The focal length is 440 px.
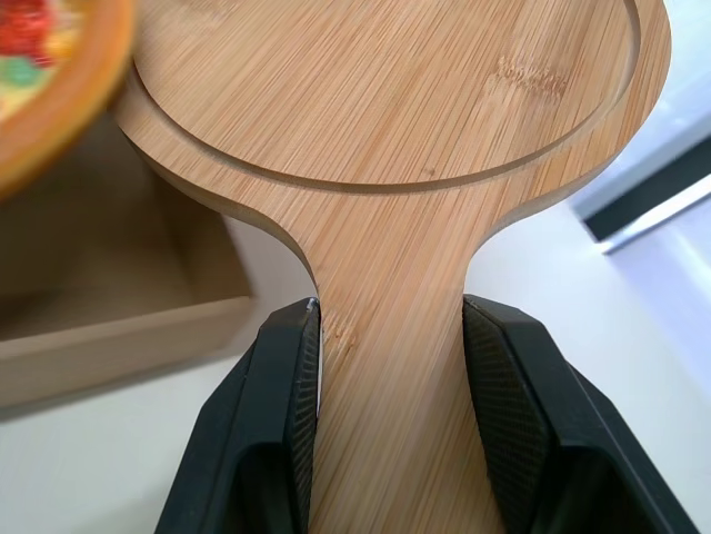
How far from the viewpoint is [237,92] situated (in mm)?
131

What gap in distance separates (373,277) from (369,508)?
1.90 inches

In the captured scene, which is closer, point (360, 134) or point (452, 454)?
point (452, 454)

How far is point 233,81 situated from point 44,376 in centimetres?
11.1

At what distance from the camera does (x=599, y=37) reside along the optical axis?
0.481 feet

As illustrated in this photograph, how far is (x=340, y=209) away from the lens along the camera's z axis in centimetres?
11.4

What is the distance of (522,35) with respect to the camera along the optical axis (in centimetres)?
14.8

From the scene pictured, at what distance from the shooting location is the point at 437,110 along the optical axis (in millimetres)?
131

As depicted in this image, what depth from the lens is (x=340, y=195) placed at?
0.117 m

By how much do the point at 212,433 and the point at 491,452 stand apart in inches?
1.99

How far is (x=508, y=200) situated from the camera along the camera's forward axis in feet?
0.383

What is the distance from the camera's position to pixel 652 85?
5.39 inches

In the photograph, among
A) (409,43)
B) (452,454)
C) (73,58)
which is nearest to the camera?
(452,454)

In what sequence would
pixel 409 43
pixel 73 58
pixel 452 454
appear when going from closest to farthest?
pixel 452 454 < pixel 73 58 < pixel 409 43

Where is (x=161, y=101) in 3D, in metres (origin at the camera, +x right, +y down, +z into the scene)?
(-0.057, -0.049, 0.126)

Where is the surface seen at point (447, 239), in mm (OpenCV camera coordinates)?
(23, -8, 109)

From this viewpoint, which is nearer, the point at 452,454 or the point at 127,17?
the point at 452,454

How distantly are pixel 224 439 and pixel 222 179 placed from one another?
3.08 inches

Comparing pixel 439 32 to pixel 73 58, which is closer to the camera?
pixel 73 58

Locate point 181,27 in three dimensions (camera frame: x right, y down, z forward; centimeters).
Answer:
(-5.6, -7.8, 13.8)

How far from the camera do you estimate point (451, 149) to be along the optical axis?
12.3 cm

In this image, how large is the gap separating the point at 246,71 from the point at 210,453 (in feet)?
0.381

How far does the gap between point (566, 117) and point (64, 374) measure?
17.8 cm
